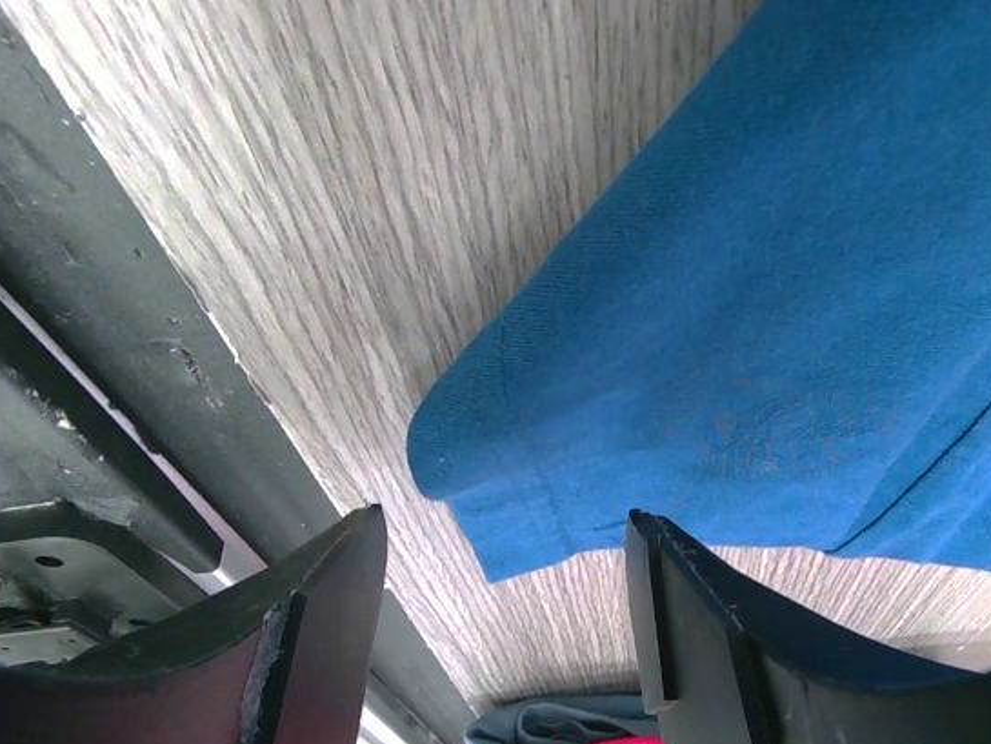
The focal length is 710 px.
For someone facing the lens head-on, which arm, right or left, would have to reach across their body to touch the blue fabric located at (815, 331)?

right

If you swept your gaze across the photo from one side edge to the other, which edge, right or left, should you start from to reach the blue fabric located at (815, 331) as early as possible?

right

